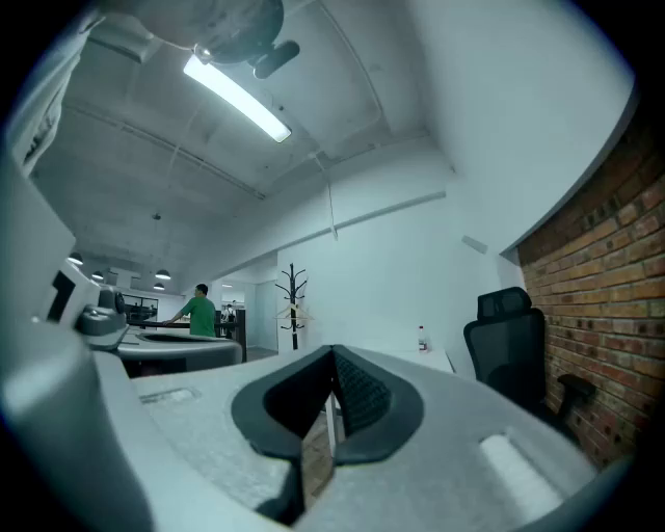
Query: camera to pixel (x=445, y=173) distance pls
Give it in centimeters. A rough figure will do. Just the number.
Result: 129
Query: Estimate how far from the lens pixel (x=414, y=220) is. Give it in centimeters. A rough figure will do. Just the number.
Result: 145
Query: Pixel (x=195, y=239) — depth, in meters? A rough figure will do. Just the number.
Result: 4.37
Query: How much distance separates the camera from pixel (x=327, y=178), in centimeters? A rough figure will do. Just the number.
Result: 214
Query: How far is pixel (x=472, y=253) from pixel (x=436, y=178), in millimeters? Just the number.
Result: 836
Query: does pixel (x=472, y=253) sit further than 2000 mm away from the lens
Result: No.
